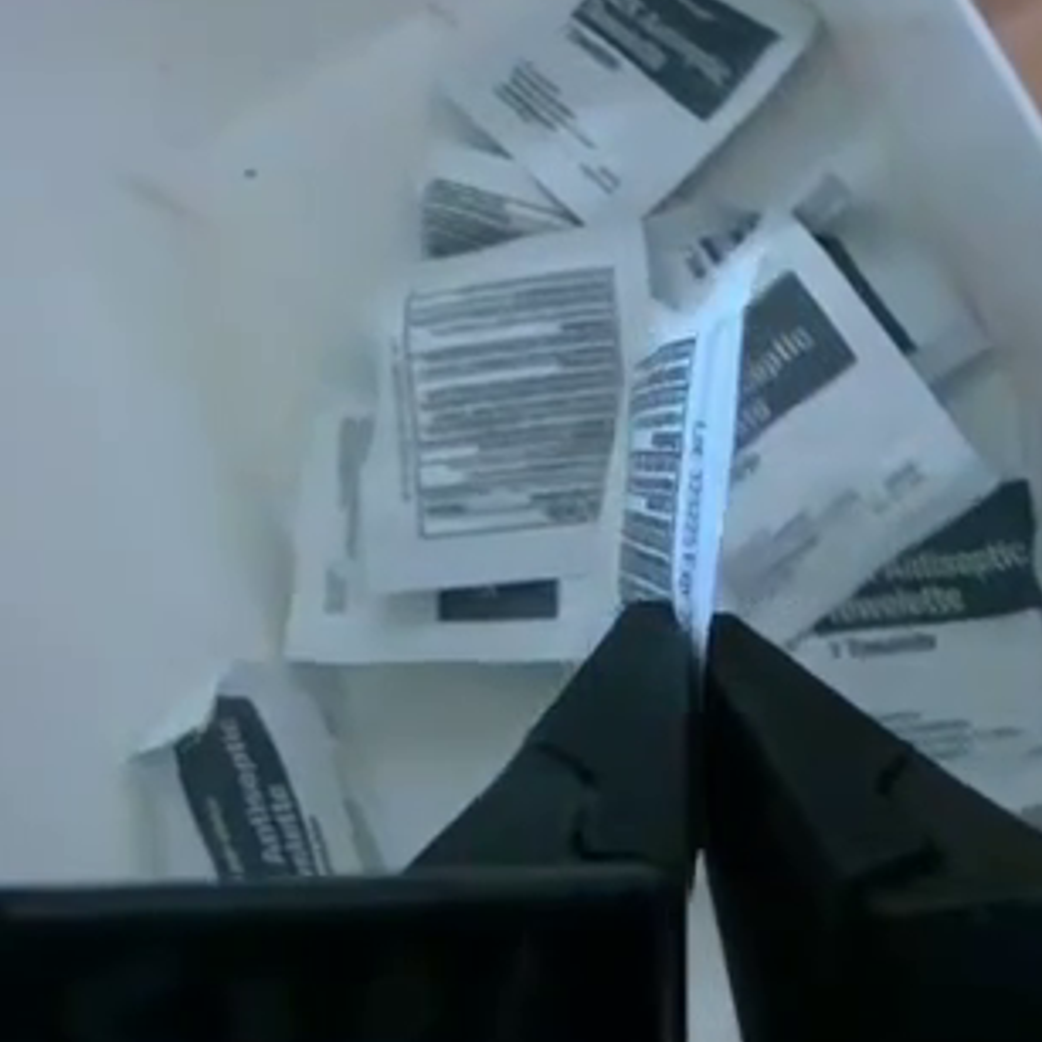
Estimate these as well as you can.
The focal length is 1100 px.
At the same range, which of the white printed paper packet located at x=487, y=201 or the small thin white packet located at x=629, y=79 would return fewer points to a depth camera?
the white printed paper packet
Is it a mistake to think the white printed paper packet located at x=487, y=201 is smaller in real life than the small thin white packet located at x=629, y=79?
no
